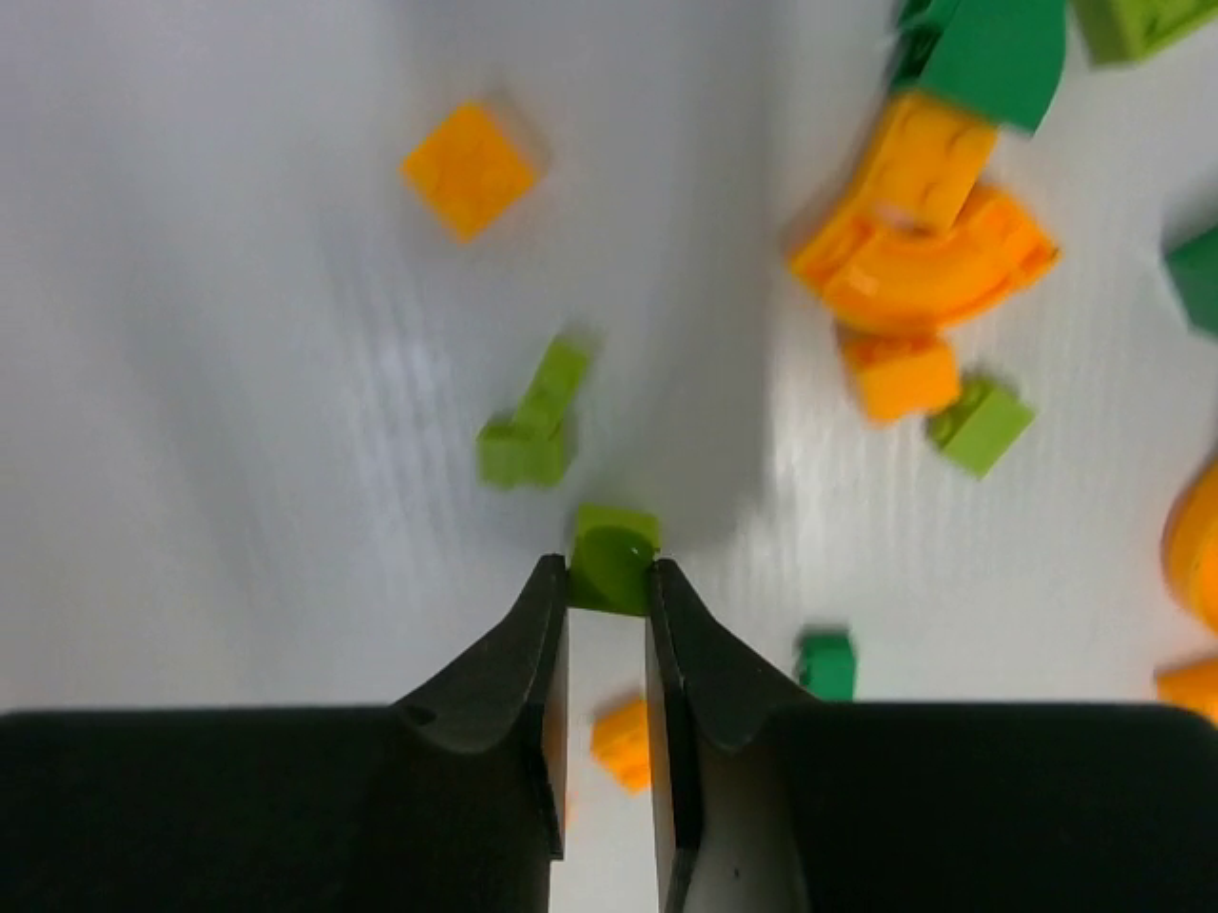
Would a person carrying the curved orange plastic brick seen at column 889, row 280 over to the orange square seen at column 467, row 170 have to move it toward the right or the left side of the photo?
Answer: Left.
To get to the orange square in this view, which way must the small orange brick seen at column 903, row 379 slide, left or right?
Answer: Left.
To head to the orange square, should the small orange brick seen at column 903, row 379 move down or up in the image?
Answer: Up.
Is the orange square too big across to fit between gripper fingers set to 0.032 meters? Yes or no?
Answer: No.
